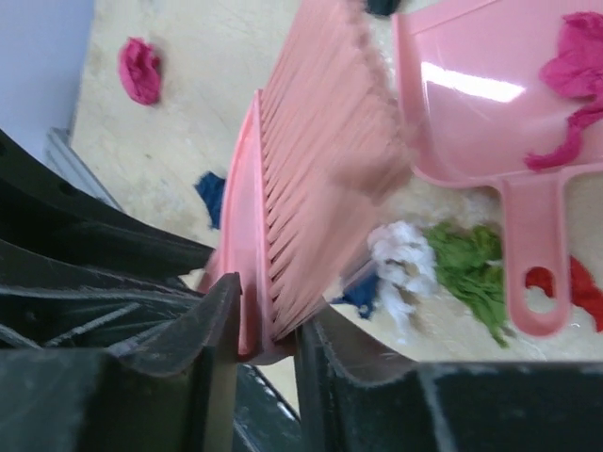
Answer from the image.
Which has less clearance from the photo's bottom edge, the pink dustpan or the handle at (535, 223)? The handle
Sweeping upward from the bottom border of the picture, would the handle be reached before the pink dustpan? Yes
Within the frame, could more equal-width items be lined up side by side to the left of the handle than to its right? Yes
